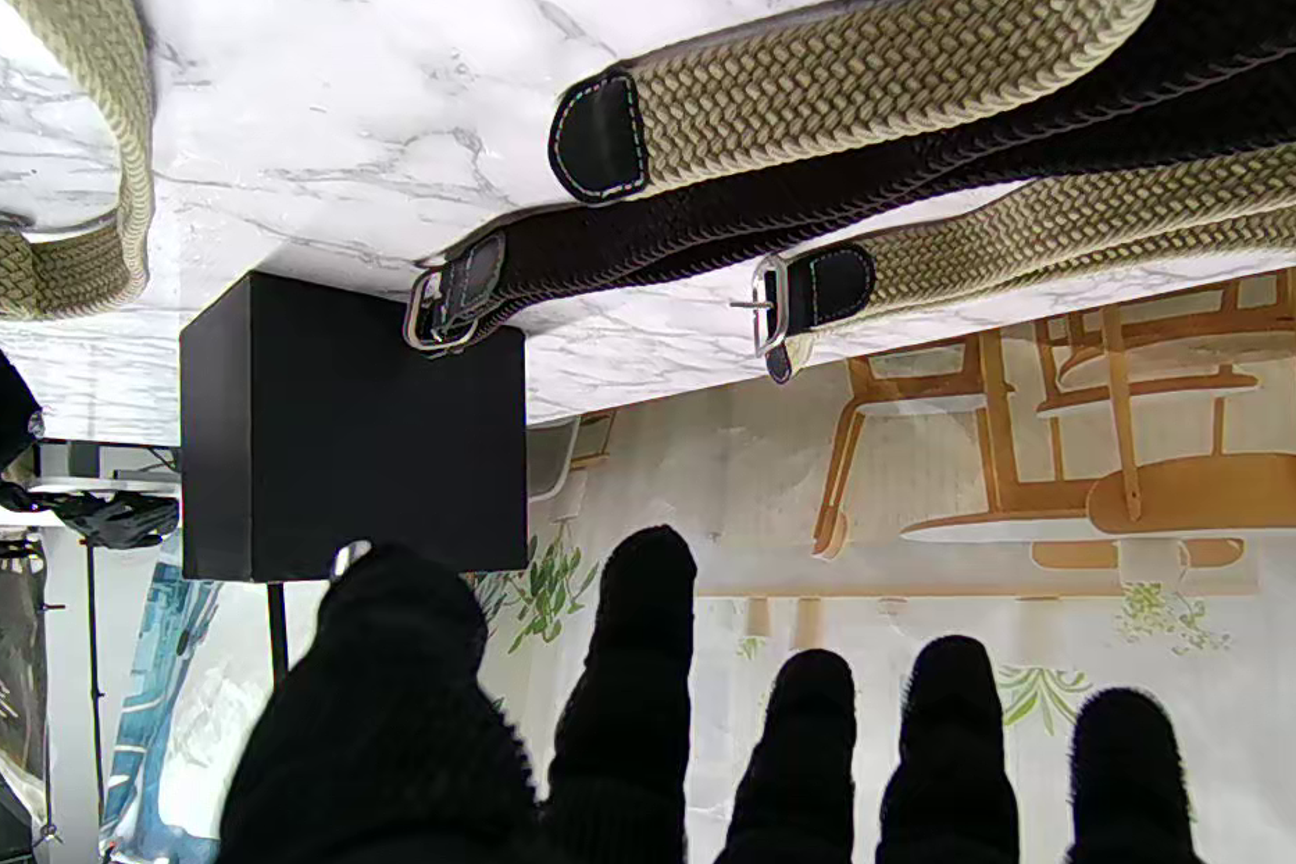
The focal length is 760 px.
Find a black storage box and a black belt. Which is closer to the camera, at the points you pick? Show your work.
Black storage box: at (353, 436), depth ~ 38.1 cm
Black belt: at (1199, 75), depth ~ 16.8 cm
Compare the depths: 16.8 < 38.1
Answer: black belt
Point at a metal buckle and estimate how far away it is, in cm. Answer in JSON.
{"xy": [767, 302], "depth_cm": 36.3}
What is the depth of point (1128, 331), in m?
0.61
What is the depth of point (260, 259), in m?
0.34
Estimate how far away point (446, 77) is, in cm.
21.3
